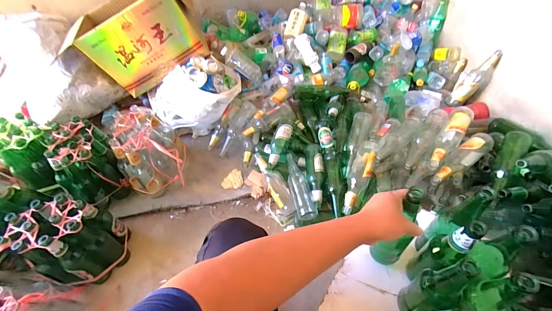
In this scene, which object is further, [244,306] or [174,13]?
[174,13]

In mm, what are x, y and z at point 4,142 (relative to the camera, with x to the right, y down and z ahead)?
(-908, -42, 899)

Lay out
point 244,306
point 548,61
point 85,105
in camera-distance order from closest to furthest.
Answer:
point 244,306 < point 548,61 < point 85,105

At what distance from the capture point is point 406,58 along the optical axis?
1273 mm

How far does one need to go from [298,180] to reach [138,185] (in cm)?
59.6

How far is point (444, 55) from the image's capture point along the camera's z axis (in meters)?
1.220

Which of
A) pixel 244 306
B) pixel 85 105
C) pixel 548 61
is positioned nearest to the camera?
pixel 244 306

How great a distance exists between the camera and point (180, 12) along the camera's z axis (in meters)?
1.051

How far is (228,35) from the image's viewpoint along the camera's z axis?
124.6cm

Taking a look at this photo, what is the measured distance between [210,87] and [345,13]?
0.765 metres

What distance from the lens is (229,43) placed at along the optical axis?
50.06 inches

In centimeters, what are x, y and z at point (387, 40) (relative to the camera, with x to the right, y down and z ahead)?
(54.6, -56.3, 131.5)

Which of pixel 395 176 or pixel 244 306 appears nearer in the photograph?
pixel 244 306

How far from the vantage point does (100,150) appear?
0.929 metres

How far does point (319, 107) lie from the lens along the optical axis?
123.4 centimetres

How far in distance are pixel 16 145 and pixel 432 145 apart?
1.371 meters

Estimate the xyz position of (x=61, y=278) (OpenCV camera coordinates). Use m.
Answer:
(-0.620, 0.355, 0.778)

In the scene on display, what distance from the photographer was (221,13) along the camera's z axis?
4.711 ft

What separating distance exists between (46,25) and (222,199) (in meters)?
1.053

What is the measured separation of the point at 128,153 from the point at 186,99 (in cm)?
33.3

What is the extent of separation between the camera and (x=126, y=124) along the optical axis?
93.1cm

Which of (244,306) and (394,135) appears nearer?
(244,306)

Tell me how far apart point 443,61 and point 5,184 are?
182.5cm
